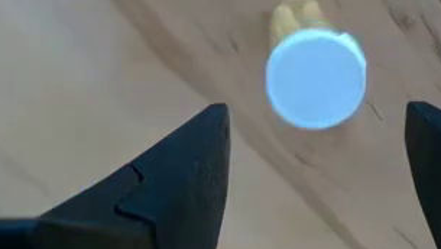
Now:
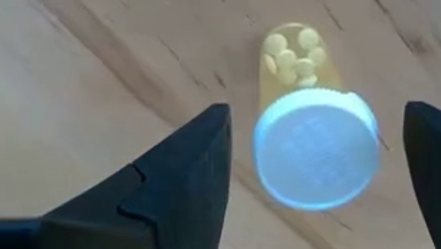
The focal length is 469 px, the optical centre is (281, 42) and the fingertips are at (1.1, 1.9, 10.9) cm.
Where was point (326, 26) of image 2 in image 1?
[326, 2]
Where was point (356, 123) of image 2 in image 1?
[350, 56]
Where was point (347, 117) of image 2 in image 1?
[339, 53]
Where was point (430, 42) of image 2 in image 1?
[415, 20]
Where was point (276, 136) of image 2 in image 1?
[285, 64]
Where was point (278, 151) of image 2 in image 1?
[283, 77]
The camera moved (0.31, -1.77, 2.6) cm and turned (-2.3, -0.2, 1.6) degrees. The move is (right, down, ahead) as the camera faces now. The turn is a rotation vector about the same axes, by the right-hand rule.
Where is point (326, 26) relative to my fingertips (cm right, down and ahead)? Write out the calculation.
Match in image 1: (326, 2)
Lens distortion: small
Corrected for the turn = (326, 2) rotated by (2.3, 0.2, -1.6) degrees = (326, -18)
Disparity in y = -18 - 26 = -44 px
Pixels from centre = -18 - 42 = -60 px
Depth = (focal length * move down - pixels from centre * move ahead) / disparity = (469 * (-1.77) - (-60) * 2.6) / (-44) = (-830.13 - (-156)) / (-44) = -674.13 / (-44) = 15.3 cm
Right of the camera = (x - centre x) * depth / focal length = (326 - 281) * 15.3 / 469 = 1.5 cm
Down from the camera = (y - centre y) * depth / focal length = (26 - 42) * 15.3 / 469 = -0.5 cm
From the fingertips = (right, down, depth) - fingertips = (1.5, -0.5, 15.3) - (1.1, 1.9, 10.9) = (0.4, -2.4, 4.4) cm
Between the fingers? no
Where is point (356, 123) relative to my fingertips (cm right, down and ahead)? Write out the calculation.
Match in image 1: (350, 56)
Lens distortion: small
Corrected for the turn = (350, 56) rotated by (2.3, 0.2, -1.6) degrees = (352, 35)
Disparity in y = 35 - 123 = -88 px
Pixels from centre = 35 - 42 = -7 px
Depth = (focal length * move down - pixels from centre * move ahead) / disparity = (469 * (-1.77) - (-7) * 2.6) / (-88) = (-830.13 - (-18.2)) / (-88) = -811.93 / (-88) = 9.2 cm
Right of the camera = (x - centre x) * depth / focal length = (356 - 281) * 9.2 / 469 = 1.5 cm
Down from the camera = (y - centre y) * depth / focal length = (123 - 42) * 9.2 / 469 = 1.6 cm
From the fingertips = (right, down, depth) - fingertips = (1.5, 1.6, 9.2) - (1.1, 1.9, 10.9) = (0.4, -0.3, -1.7) cm
Between the fingers? yes
